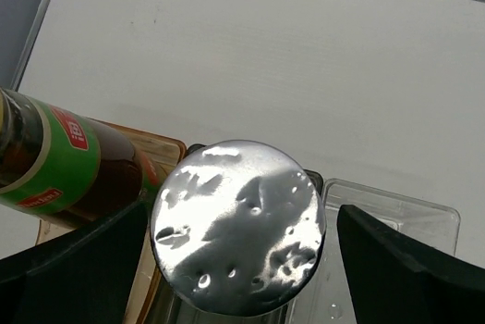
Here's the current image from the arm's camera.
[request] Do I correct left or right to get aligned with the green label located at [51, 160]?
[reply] left
